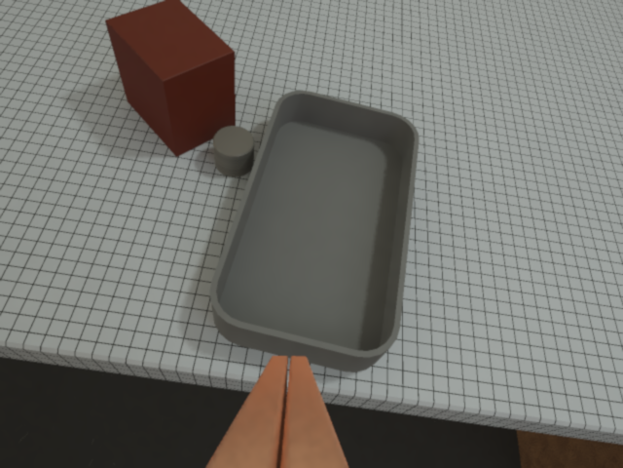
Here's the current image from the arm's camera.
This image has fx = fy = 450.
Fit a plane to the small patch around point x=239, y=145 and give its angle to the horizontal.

0°

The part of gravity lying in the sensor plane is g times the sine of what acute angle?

32°

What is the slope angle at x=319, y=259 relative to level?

0°

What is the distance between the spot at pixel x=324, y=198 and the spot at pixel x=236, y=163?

6.1 cm

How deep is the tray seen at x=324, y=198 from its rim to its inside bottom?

2.6 cm

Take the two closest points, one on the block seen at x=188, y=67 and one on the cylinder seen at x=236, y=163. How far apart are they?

1.2 cm

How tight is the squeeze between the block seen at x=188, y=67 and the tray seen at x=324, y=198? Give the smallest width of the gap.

2.7 cm

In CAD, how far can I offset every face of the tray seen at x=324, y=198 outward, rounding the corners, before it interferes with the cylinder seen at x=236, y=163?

0.6 cm

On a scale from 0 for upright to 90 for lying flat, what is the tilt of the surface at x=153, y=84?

0°

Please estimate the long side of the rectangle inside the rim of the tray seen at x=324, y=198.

16.7 cm

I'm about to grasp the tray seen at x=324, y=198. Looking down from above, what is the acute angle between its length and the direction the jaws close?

79°

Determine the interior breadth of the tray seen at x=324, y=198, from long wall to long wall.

9.2 cm

